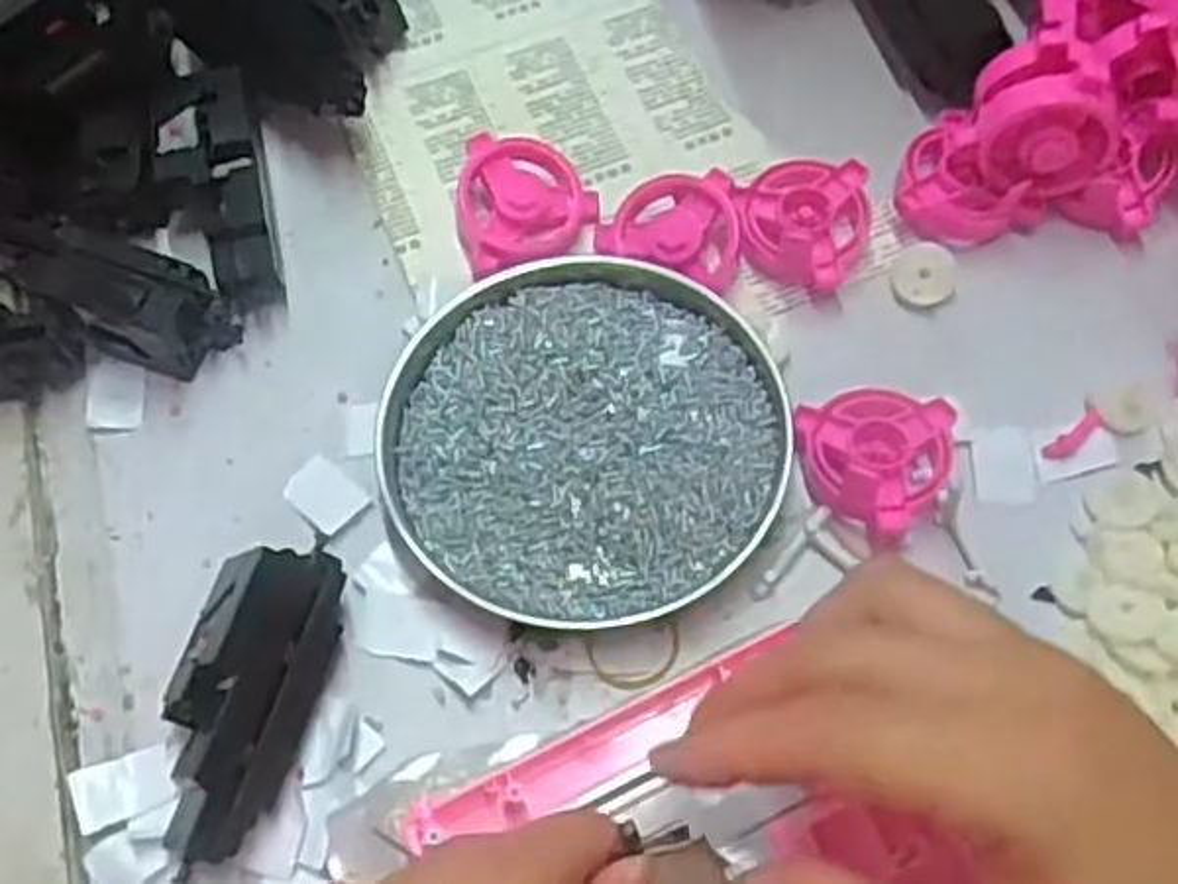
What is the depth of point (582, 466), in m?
0.390
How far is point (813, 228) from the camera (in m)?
0.428
